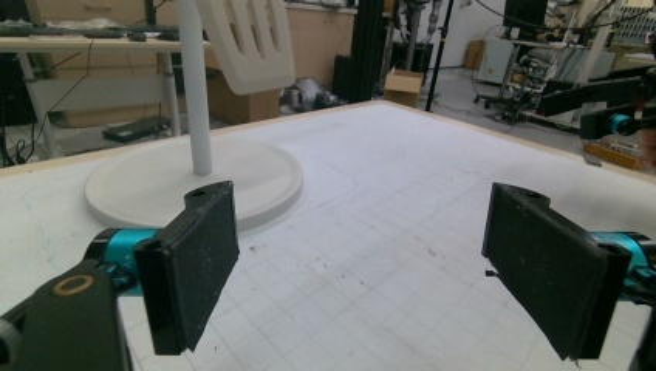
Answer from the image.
distance from camera to pixel column 540, row 36 (metres): 3.4
3D distance between pixel column 299, row 44 and the blade at column 246, row 40 (metres): 3.1
deeper object, the blade at column 246, row 40 vs pixel column 299, row 44: pixel column 299, row 44
